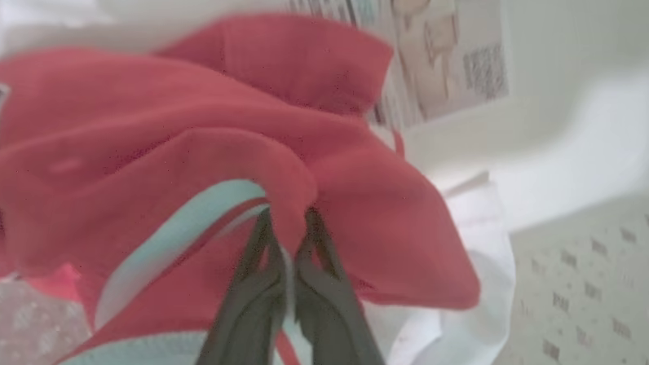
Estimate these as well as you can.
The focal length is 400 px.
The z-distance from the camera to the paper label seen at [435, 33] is 15.6 cm.
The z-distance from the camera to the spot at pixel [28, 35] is 14.7 cm.
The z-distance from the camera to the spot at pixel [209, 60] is 14.5 cm.
